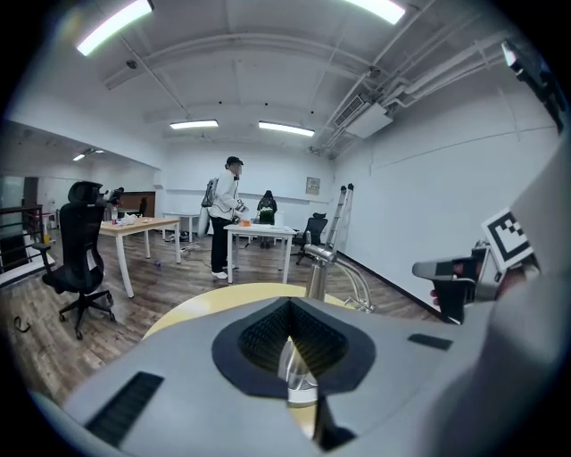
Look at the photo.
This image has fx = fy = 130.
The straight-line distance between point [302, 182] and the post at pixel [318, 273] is 4.36 metres.
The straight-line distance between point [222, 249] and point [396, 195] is 2.93 metres.
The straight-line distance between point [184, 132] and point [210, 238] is 3.51 metres.
